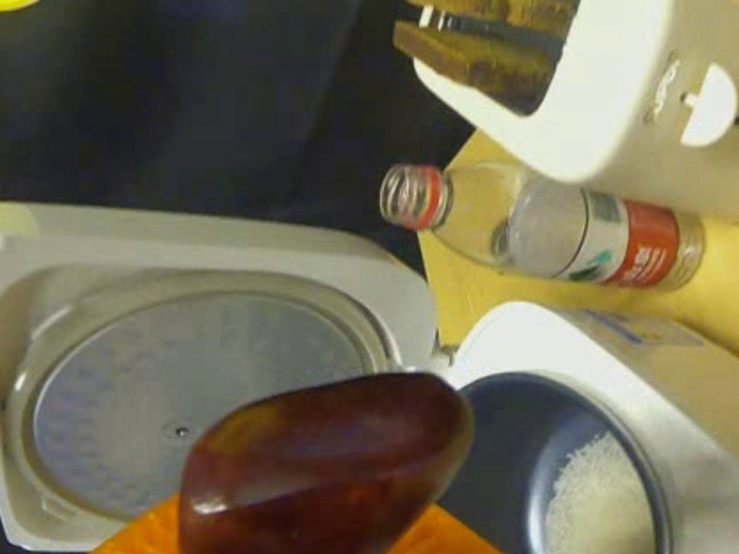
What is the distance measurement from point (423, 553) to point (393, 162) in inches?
22.41

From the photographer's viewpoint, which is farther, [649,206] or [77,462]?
[649,206]

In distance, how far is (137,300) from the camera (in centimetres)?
21.4

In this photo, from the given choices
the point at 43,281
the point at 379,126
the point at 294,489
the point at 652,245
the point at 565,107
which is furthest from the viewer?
the point at 379,126

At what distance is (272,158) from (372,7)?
21.7 centimetres

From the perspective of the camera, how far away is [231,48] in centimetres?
49.0

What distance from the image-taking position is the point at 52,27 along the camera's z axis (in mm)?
428

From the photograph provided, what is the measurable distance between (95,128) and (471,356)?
467mm

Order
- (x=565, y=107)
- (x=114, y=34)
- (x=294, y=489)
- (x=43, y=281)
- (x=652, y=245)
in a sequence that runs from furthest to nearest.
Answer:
(x=114, y=34)
(x=652, y=245)
(x=565, y=107)
(x=43, y=281)
(x=294, y=489)

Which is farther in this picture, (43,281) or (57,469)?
(57,469)

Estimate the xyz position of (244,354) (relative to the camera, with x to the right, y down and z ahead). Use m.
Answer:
(-0.056, 0.040, 0.253)

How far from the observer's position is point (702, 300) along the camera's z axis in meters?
0.326

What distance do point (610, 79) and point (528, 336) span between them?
0.134 m

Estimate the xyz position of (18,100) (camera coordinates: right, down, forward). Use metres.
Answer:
(-0.356, -0.202, 0.481)

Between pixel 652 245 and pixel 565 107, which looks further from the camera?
pixel 652 245

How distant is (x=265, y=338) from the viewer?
25.3 cm

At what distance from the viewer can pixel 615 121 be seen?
21.3 centimetres

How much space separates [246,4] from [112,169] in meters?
0.257

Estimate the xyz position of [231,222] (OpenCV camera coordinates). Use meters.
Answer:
(-0.057, -0.025, 0.230)

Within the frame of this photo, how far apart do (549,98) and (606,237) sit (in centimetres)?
8.6

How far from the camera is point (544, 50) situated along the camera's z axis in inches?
9.88

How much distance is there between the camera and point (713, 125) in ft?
0.666

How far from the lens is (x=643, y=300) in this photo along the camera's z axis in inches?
14.69
